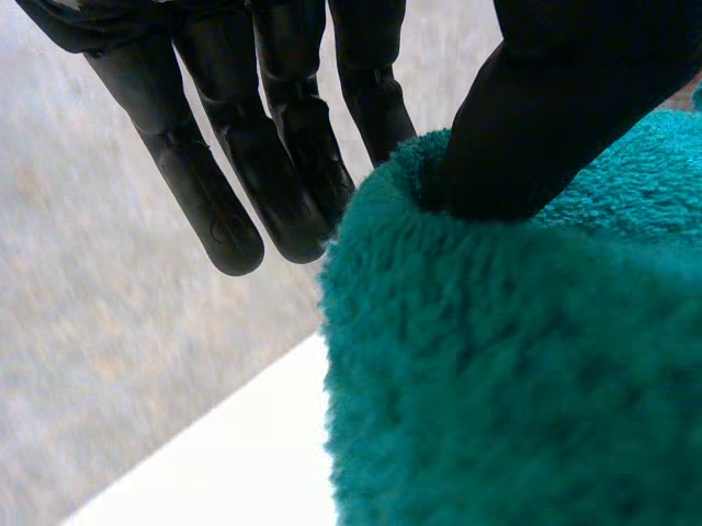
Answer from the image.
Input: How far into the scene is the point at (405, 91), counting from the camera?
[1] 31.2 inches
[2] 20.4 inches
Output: 1
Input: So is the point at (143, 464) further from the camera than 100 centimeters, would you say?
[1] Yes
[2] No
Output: 2
